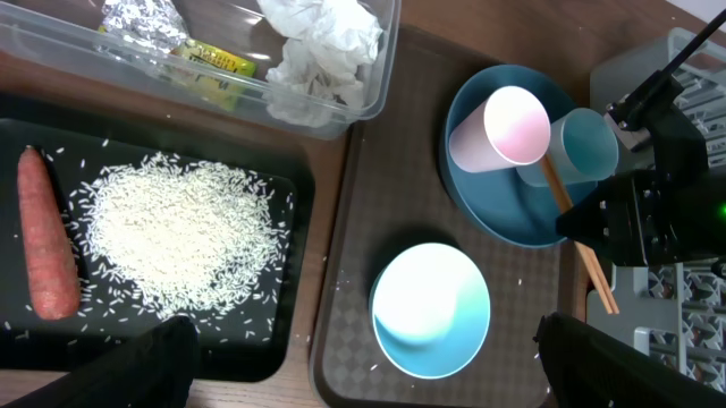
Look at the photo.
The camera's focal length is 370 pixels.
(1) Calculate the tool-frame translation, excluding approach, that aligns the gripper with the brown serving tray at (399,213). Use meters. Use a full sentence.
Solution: The sideways and vertical offset from the gripper's axis to the brown serving tray at (399,213) is 0.036 m right and 0.106 m down.
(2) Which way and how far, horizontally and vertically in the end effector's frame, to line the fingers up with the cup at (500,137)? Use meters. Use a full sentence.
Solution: The in-plane displacement from the gripper axis to the cup at (500,137) amounts to 0.134 m right and 0.029 m down.
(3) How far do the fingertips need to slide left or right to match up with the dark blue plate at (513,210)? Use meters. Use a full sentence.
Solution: The side-to-side move that centers the gripper on the dark blue plate at (513,210) is 0.172 m right.
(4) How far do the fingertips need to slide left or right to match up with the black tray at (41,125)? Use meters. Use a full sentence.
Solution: The side-to-side move that centers the gripper on the black tray at (41,125) is 0.263 m left.
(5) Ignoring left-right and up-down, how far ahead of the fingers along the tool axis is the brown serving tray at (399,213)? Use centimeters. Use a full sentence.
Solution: Depth-wise, along the approach, the brown serving tray at (399,213) lies in front of the fingers by 27.2 cm.
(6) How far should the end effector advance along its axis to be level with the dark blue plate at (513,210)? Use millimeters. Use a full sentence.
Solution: Looking down the gripper's axis, the fingertips are behind the dark blue plate at (513,210) by 312 mm.
